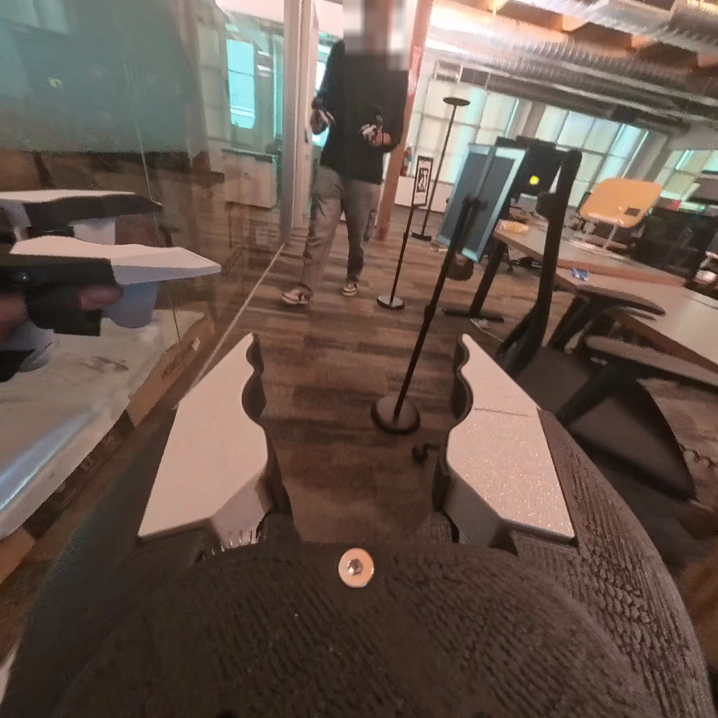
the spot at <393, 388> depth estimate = 1.7 m
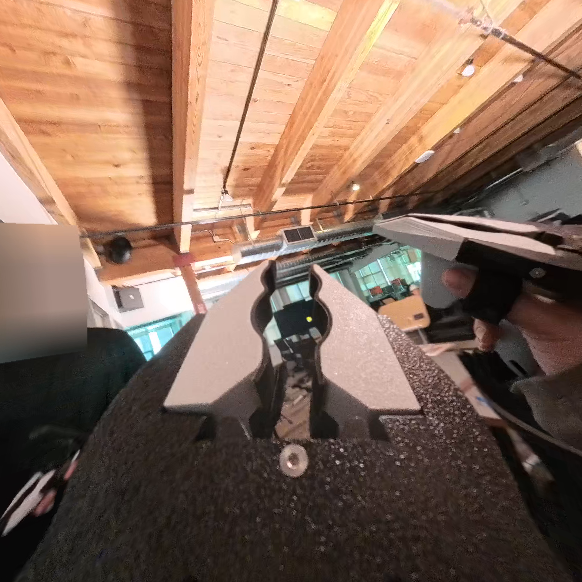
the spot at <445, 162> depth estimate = 4.9 m
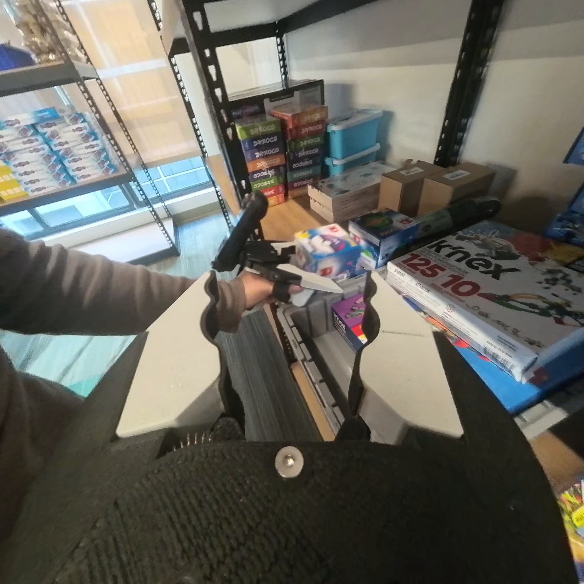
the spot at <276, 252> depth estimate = 0.4 m
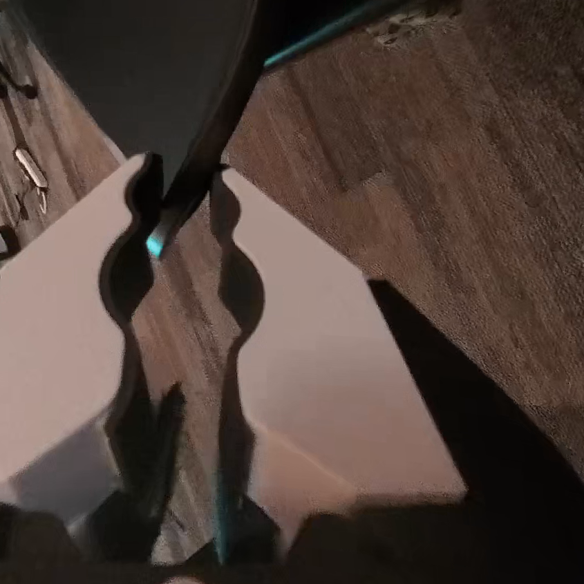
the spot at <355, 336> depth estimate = 0.1 m
